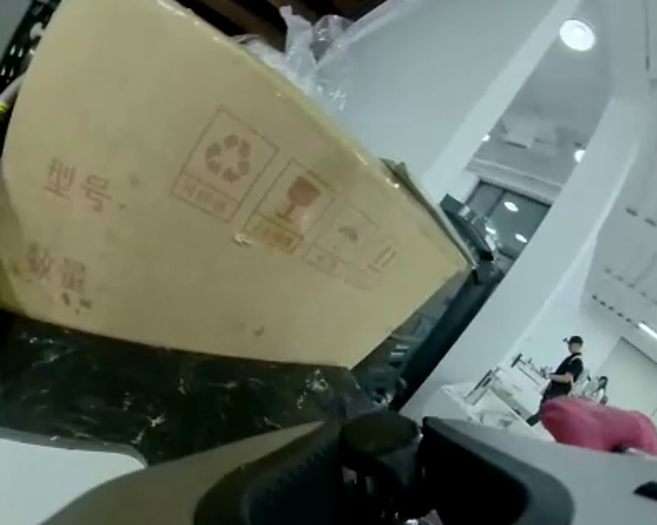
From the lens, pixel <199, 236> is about 0.198 metres away.
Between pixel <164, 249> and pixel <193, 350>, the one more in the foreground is pixel <164, 249>.
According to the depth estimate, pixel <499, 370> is 0.680 metres from the camera.
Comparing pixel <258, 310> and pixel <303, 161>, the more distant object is pixel <258, 310>.
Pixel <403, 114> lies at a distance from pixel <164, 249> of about 0.750 metres.
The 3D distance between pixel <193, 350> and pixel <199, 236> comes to 0.136 metres.
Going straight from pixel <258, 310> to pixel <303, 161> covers 0.152 metres.
